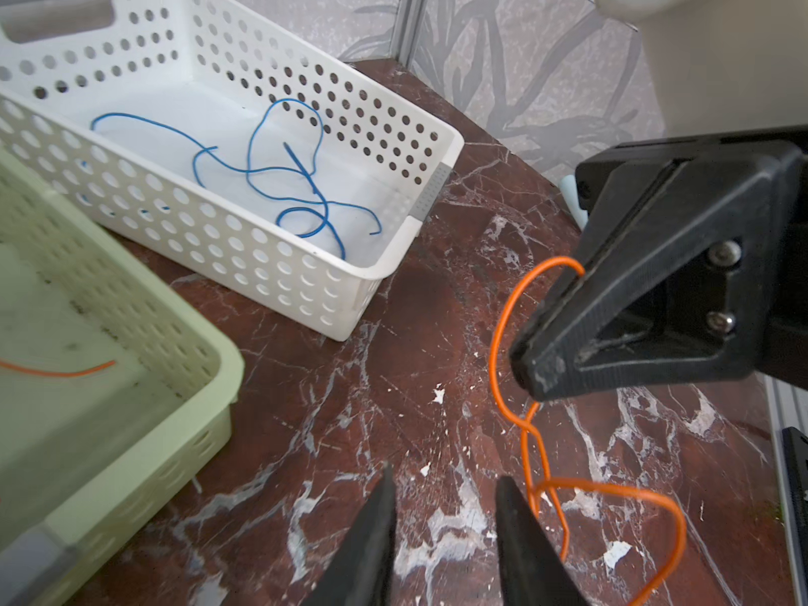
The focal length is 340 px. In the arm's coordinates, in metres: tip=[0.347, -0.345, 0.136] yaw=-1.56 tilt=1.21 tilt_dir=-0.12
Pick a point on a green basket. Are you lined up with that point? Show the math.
Green basket: pixel (86, 449)
Spot straight below the gripper: (363, 559)
Error right in the picture ≈ -0.140 m
Error up in the picture ≈ 0.036 m
Picture right, in the arm's axes = (cos(yaw), sin(yaw)) = (cos(-1.56), sin(-1.56)) = (0.011, -1.000)
Picture up, in the arm's axes = (-sin(yaw), cos(yaw)) = (1.000, 0.011)
Move = error right · picture right + error up · picture up = -0.140 · (0.011, -1.000) + 0.036 · (1.000, 0.011) = (0.034, 0.140) m
Goal = tip + move = (0.347, -0.345) + (0.034, 0.140) = (0.381, -0.205) m
Length of the move = √(0.034² + 0.140²) = 0.144 m
Lined up (within 0.02 m)? 0.144 ≥ 0.02, so no
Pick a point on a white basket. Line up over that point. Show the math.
White basket: pixel (193, 64)
Spot straight below the gripper: (363, 559)
Error right in the picture ≈ -0.230 m
Error up in the picture ≈ 0.366 m
Picture right, in the arm's axes = (cos(yaw), sin(yaw)) = (cos(-1.56), sin(-1.56)) = (0.011, -1.000)
Picture up, in the arm's axes = (-sin(yaw), cos(yaw)) = (1.000, 0.011)
Move = error right · picture right + error up · picture up = -0.230 · (0.011, -1.000) + 0.366 · (1.000, 0.011) = (0.363, 0.234) m
Goal = tip + move = (0.347, -0.345) + (0.363, 0.234) = (0.710, -0.111) m
Length of the move = √(0.363² + 0.234²) = 0.432 m
Already lined up (within 0.02 m)? 0.432 ≥ 0.02, so no
